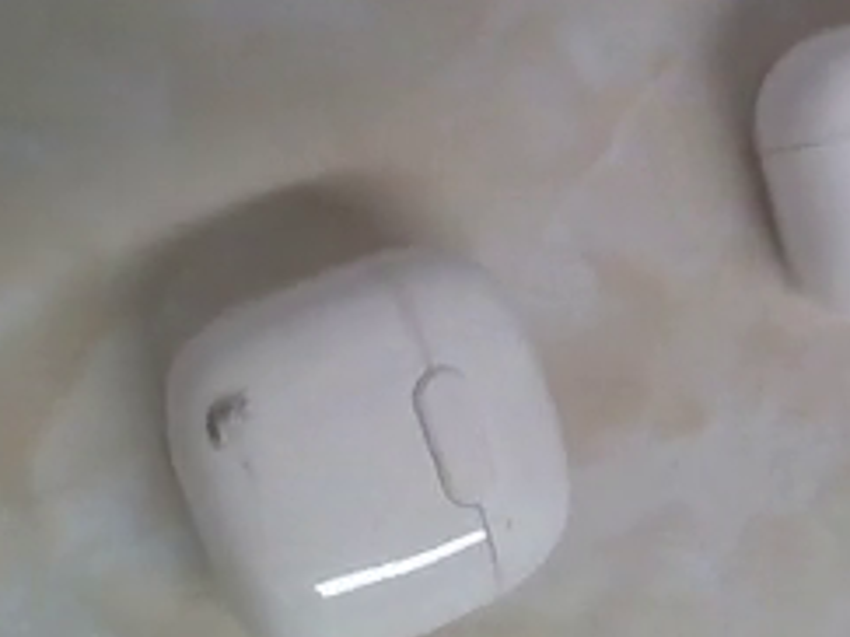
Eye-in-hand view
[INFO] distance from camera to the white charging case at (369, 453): 161 mm
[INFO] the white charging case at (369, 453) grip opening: 44 mm
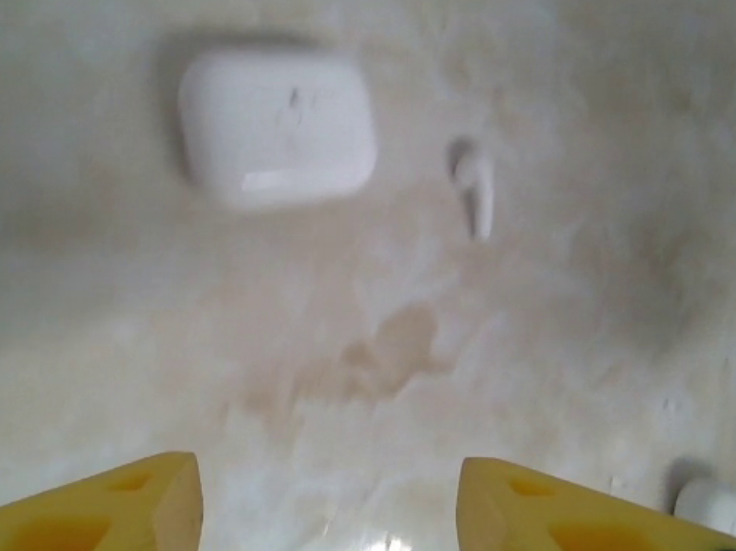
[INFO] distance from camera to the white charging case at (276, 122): 167 mm
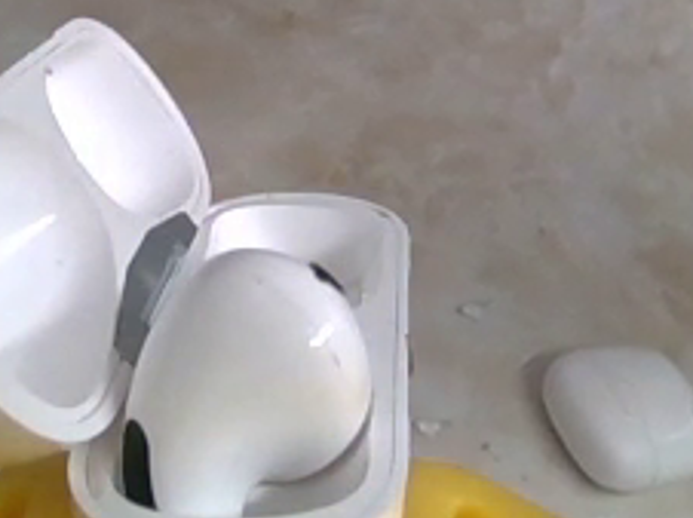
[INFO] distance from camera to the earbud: 72 mm
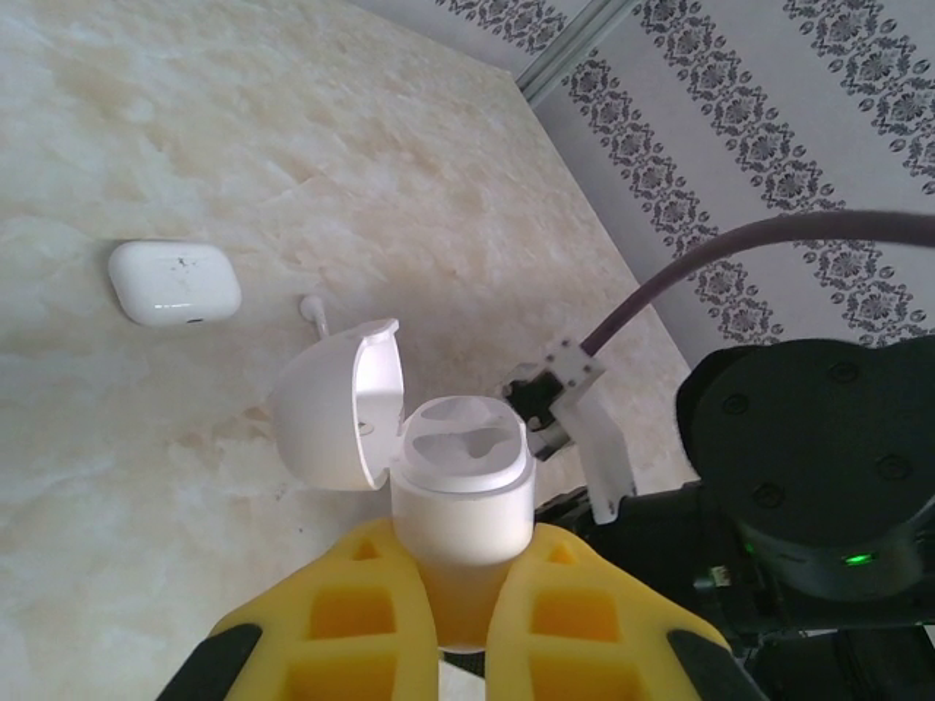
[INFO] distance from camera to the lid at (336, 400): 77 mm
